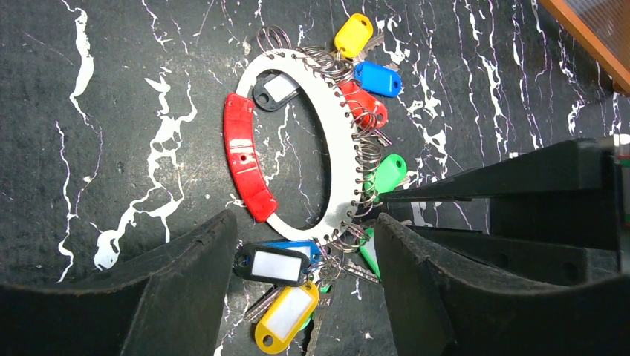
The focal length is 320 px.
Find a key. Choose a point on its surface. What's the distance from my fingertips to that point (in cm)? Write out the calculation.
Where the fingertips would meet: pixel (304, 219), depth ~ 14.9 cm
Key: pixel (258, 308), depth ~ 19.7 cm
Forward = object depth - fingertip depth = 19.7 - 14.9 = 4.8 cm
Right of the fingertips ~ -2.8 cm
Down from the fingertips ~ 6.0 cm
Distance = sqrt(forward**2 + right**2 + down**2) = sqrt(4.8**2 + (-2.8)**2 + 6.0**2) = 8.2 cm
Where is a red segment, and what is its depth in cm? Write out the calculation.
Pixel: (256, 196)
Opposite edges: (231, 93), (262, 221)
Size in the image = sqrt((262 - 231)**2 + (221 - 93)**2) = 132 px
Real size ~ 8.2 cm
Depth = focal length * real size / size in the image = 320 * 8.2 / 132 = 19.9 cm
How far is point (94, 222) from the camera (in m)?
0.164
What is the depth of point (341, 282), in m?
0.226
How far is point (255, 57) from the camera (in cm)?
21.4
